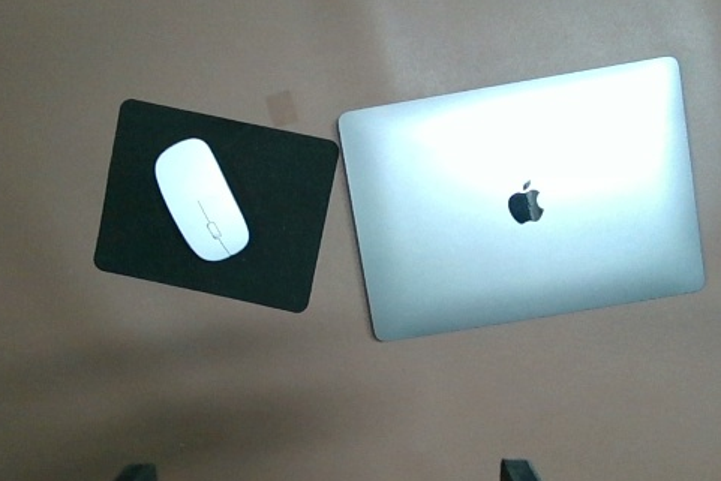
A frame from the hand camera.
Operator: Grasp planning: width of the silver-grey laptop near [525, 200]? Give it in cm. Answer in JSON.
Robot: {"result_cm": 21}
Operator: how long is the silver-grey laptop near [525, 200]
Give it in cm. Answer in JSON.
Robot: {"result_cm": 30}
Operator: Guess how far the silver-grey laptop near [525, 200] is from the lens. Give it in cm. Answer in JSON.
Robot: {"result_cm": 52}
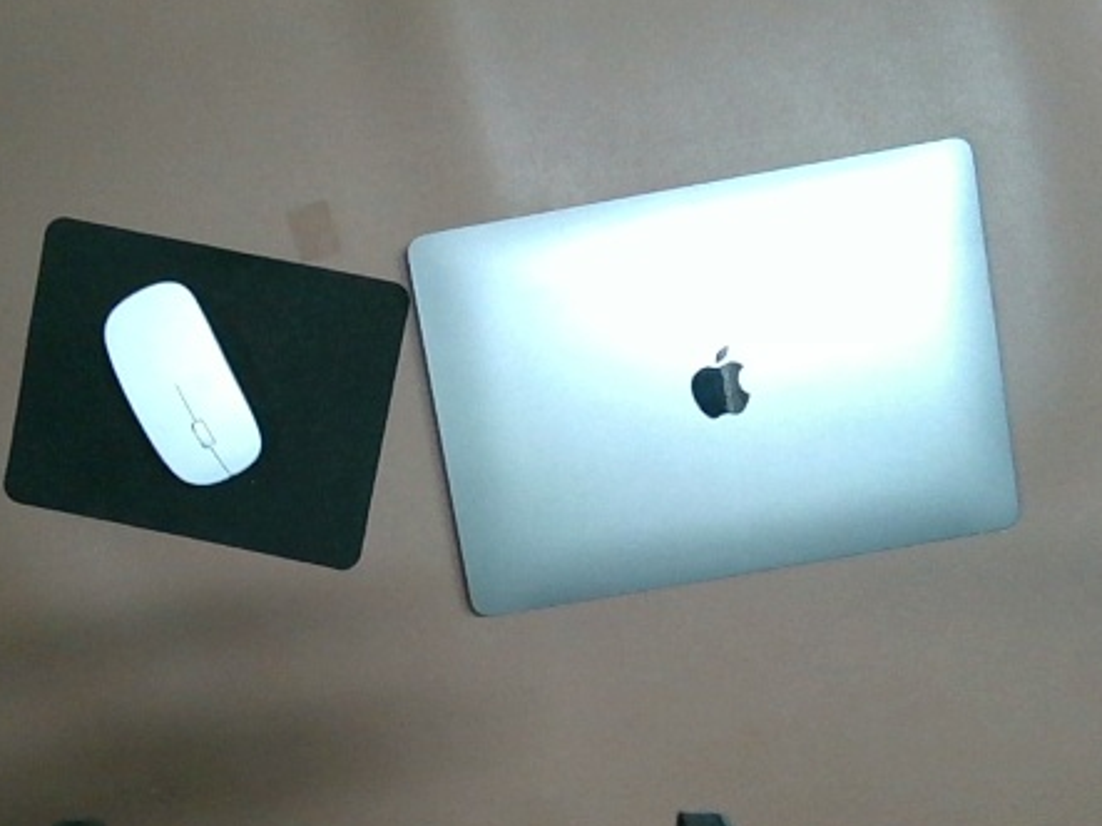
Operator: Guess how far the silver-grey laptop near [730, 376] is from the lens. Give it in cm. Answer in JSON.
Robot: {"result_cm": 52}
